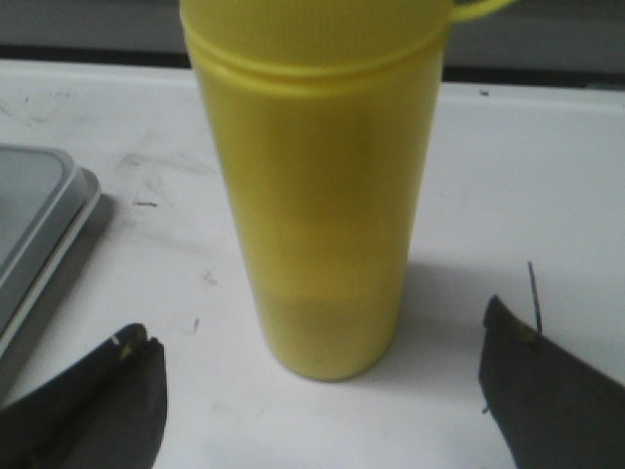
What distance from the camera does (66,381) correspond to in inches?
3.37

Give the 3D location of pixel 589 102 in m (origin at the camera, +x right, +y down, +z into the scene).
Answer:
(0.186, -0.080, 0.322)

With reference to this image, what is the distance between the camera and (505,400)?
0.102 metres

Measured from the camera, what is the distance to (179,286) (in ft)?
0.786

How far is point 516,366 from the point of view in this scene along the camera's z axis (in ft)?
0.317

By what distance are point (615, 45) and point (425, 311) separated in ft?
0.752

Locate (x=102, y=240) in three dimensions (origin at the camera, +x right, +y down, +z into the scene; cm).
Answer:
(-11.2, 1.0, 26.0)

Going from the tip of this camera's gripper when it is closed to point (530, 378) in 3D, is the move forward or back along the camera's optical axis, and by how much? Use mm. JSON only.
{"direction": "back", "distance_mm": 25}

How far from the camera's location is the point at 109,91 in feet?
1.152

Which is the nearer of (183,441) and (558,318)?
(183,441)

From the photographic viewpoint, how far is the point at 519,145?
0.299 meters

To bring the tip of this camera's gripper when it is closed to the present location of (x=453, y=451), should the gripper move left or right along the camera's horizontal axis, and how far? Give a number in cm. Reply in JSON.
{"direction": "right", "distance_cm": 5.2}

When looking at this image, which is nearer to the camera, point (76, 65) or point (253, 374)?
point (253, 374)

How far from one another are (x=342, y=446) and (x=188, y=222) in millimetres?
142

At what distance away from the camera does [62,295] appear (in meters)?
0.238

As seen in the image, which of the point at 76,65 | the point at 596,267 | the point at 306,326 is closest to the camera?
the point at 306,326

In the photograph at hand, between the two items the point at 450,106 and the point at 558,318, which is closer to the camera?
the point at 558,318

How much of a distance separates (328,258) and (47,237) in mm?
148

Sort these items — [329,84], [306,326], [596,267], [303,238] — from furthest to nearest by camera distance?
1. [596,267]
2. [306,326]
3. [303,238]
4. [329,84]

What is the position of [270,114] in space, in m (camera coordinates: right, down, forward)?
(-0.009, -0.024, 0.108)

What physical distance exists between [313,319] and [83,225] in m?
0.161

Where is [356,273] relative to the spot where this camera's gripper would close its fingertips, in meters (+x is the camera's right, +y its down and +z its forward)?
(0.012, -0.016, 0.040)

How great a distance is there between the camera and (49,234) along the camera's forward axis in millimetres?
225

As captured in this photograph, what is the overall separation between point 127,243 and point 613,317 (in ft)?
0.790

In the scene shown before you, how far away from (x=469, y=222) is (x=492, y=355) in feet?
0.531

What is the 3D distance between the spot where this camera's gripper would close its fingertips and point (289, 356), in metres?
0.088

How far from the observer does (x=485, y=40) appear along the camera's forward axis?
1.059 feet
